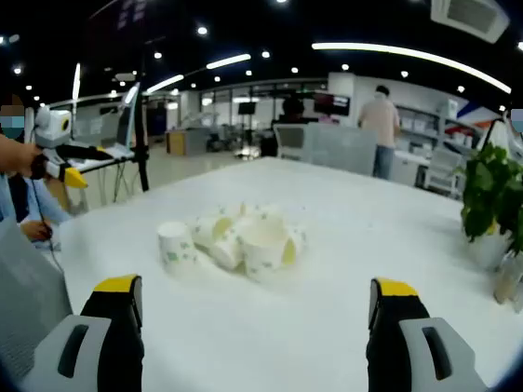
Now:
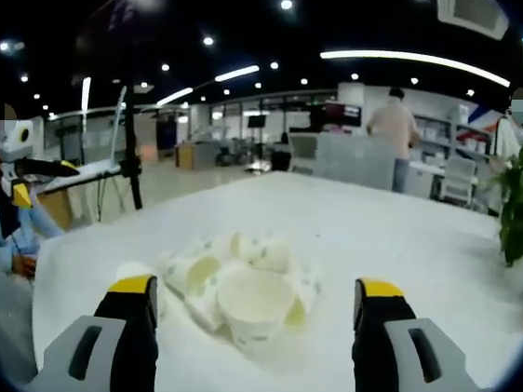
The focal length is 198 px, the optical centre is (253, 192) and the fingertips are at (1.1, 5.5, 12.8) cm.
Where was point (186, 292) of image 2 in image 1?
[213, 241]
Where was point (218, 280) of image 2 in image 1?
[235, 230]
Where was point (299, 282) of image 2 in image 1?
[291, 230]
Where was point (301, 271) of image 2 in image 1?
[292, 225]
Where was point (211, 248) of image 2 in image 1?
[224, 213]
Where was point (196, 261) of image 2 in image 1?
[217, 220]
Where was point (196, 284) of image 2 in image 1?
[220, 234]
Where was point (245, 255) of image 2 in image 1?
[251, 216]
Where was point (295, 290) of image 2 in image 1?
[289, 235]
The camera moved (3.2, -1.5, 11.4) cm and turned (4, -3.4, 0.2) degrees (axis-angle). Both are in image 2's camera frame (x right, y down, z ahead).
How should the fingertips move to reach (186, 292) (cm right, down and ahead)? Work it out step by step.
Match in image 1: (213, 241)
Lens distortion: too large to triangulate
Depth ~ 21.0 cm
Right of the camera ~ -8.2 cm
Down from the camera ~ 12.3 cm
Offset = (right, down, depth) - fingertips = (-8.2, 12.3, 21.0) - (1.1, 5.5, 12.8) = (-9.3, 6.8, 8.2) cm
Between the fingers? no
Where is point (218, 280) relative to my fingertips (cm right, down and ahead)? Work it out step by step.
Match in image 1: (235, 230)
Lens distortion: too large to triangulate
Depth ~ 21.5 cm
Right of the camera ~ -4.2 cm
Down from the camera ~ 10.4 cm
Offset = (right, down, depth) - fingertips = (-4.2, 10.4, 21.5) - (1.1, 5.5, 12.8) = (-5.3, 4.9, 8.7) cm
Between the fingers? no
